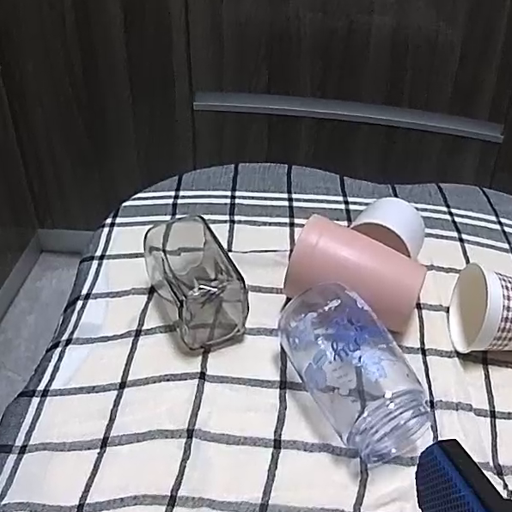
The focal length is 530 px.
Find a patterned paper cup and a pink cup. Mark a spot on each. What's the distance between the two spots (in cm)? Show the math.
Patterned paper cup: pixel (493, 310), depth ≈ 36.1 cm
Pink cup: pixel (331, 252), depth ≈ 40.7 cm
Offset across the image ≈ 13.0 cm
Depth offset = 40.7 − 36.1 = 4.6 cm
Straight-line distance = √(offset across the image² + depth offset²) = √(13.0² + 4.6²) = 13.8 cm
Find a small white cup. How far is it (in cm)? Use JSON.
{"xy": [393, 221], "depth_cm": 43.2}
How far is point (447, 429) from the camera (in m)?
0.356
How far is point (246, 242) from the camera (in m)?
0.522
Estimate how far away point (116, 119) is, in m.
0.994
